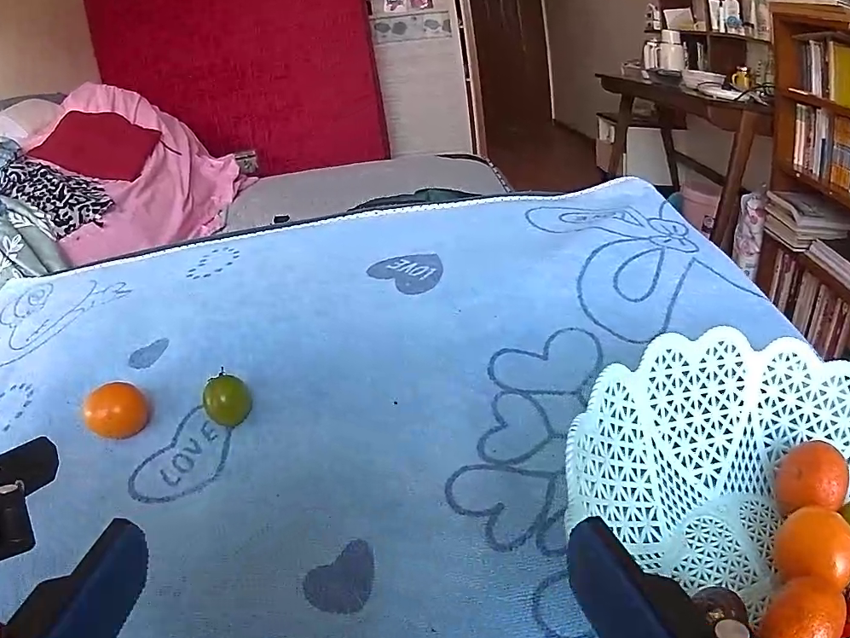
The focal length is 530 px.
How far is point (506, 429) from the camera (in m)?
0.268
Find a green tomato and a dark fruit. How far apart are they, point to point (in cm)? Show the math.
Green tomato: at (228, 401), depth ≈ 29.9 cm
Dark fruit: at (715, 601), depth ≈ 13.2 cm
Difference in the image plane ≈ 20.2 cm
Depth difference = 29.9 - 13.2 = 16.7 cm
Total distance = √(difference in the image plane² + depth difference²) = √(20.2² + 16.7²) = 26.2 cm
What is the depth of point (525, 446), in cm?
25.5
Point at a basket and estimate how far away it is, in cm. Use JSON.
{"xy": [678, 443], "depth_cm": 20.5}
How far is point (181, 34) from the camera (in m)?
2.625
